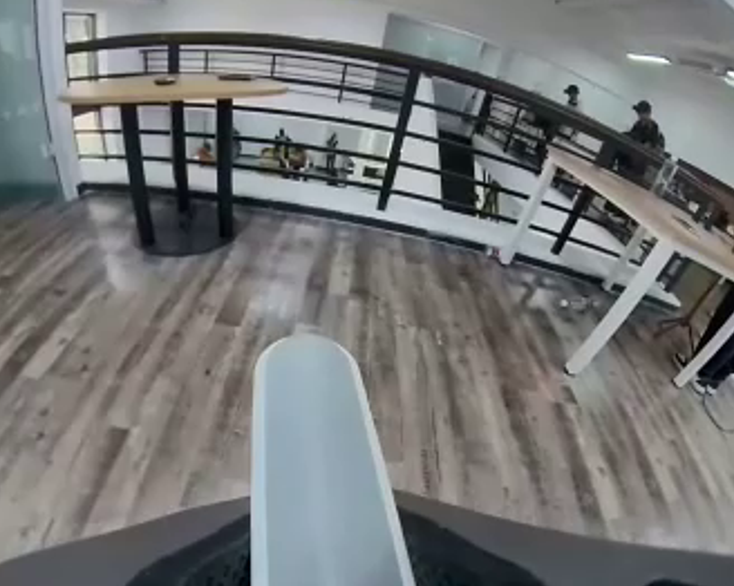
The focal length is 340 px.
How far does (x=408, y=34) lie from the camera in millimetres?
5895

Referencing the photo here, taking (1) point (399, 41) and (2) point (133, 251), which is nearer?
(2) point (133, 251)

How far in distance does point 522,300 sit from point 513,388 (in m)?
0.691

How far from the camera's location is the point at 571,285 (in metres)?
2.148

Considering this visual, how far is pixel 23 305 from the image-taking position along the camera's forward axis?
0.972 m

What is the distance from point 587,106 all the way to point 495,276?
7083mm

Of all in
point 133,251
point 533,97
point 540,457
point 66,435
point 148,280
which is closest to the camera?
point 66,435

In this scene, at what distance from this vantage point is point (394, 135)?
186.1cm

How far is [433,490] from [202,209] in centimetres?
183.6

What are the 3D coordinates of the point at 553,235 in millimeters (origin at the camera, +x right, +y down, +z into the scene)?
(1289, -406, 2226)

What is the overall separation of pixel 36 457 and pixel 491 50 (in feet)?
27.039

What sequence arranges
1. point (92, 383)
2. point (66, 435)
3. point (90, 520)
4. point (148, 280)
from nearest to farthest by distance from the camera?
point (90, 520) → point (66, 435) → point (92, 383) → point (148, 280)

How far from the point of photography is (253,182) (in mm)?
2084

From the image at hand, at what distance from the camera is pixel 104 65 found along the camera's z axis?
15.124ft

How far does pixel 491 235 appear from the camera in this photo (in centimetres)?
221.6

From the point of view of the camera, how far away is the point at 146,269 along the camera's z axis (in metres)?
1.319

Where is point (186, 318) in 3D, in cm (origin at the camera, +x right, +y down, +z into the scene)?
(-67.1, 8.9, 115.0)

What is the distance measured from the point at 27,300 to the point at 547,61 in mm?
8452

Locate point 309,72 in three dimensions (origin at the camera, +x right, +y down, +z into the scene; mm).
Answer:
(-1021, -4385, 6068)

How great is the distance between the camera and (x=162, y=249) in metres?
1.435

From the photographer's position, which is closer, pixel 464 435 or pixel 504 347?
pixel 464 435

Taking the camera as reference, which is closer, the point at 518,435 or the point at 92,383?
the point at 92,383

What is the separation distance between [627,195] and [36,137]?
10.186 ft
